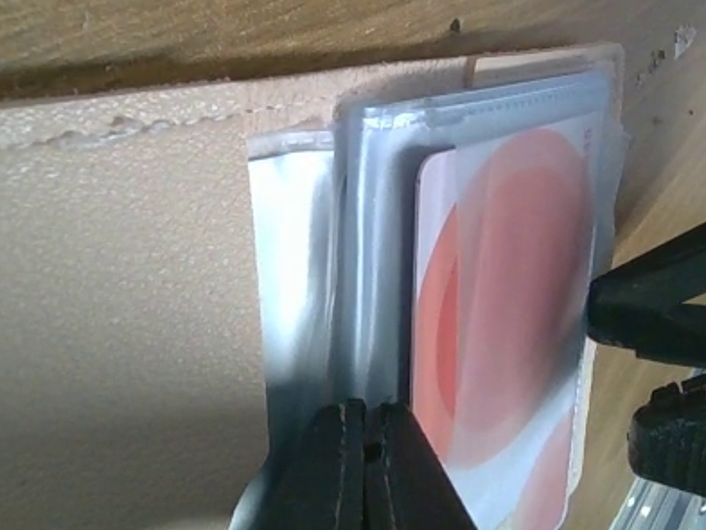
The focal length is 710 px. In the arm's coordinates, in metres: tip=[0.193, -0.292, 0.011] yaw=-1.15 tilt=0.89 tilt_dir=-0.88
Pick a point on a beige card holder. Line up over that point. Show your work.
Beige card holder: at (26, 367)
Spot straight below the gripper: (335, 434)
Offset right in the picture ≈ -0.041 m
Offset up in the picture ≈ 0.027 m
Picture right, in the arm's axes = (cos(yaw), sin(yaw)) = (cos(-1.15), sin(-1.15)) = (0.408, -0.913)
Picture up, in the arm's axes = (-sin(yaw), cos(yaw)) = (0.913, 0.408)
Move = offset right * picture right + offset up * picture up = -0.041 * (0.408, -0.913) + 0.027 * (0.913, 0.408) = (0.008, 0.048) m
Goal = tip + move = (0.193, -0.292) + (0.008, 0.048) = (0.201, -0.244) m
Length of the move = sqrt(0.008^2 + 0.048^2) = 0.049 m
Lined up before the move (within 0.02 m)? 0.049 >= 0.02, so no
